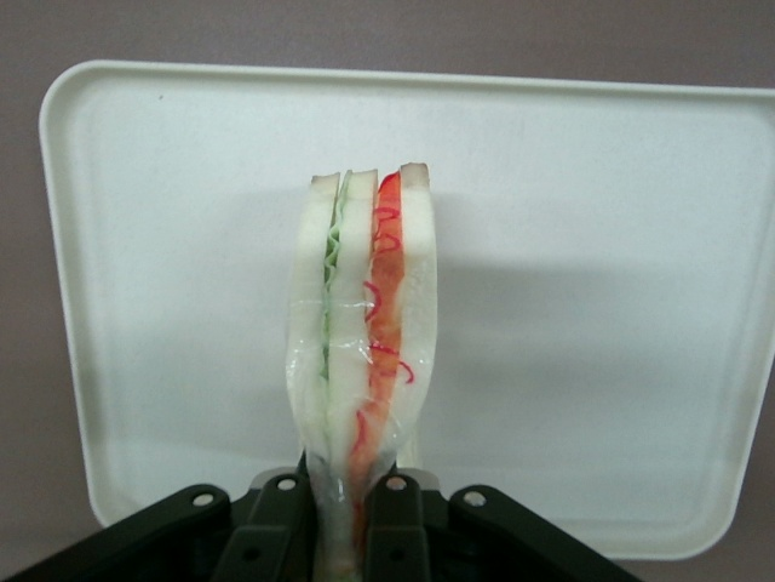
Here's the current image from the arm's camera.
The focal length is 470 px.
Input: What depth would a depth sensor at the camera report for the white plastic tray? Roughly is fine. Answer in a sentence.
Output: That's 0.25m.
